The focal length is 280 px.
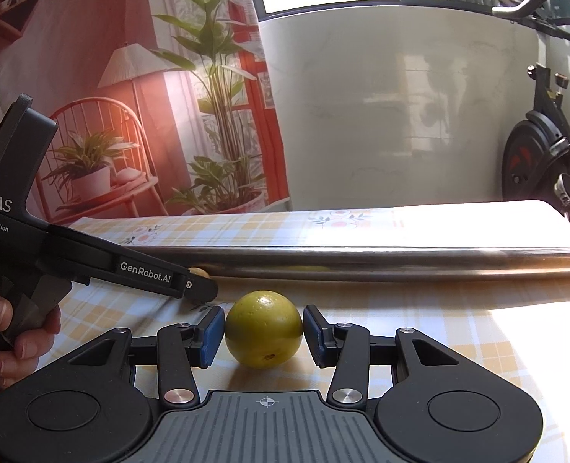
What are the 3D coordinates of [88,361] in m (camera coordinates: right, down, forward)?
(-0.059, 0.039, 0.065)

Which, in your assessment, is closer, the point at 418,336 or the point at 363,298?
the point at 418,336

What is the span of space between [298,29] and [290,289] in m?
1.210

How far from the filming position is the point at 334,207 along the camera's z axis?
1375mm

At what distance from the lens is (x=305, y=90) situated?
1141 mm

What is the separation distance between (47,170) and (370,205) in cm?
134.9

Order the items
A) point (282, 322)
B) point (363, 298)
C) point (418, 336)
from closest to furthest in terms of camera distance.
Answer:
point (418, 336)
point (282, 322)
point (363, 298)

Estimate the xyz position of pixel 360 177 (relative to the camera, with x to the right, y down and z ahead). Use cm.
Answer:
(34.9, -25.0, 128.1)

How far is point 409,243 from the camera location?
26.2 cm

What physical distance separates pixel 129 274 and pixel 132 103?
0.872 metres

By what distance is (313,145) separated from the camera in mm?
1251

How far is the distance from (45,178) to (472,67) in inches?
66.79

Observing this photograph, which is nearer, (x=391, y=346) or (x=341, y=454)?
(x=341, y=454)

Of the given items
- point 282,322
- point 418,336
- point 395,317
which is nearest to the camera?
point 418,336

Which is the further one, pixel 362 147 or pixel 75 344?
pixel 362 147

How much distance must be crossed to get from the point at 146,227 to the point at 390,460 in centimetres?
44.7

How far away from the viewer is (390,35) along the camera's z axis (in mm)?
934

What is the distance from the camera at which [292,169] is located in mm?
1310

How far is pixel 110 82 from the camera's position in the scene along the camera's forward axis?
2.276 ft

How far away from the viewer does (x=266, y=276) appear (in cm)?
23.6

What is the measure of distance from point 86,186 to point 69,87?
34.4cm

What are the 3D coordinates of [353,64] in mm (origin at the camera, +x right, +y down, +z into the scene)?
(302, -712, 1042)

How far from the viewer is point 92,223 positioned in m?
0.499
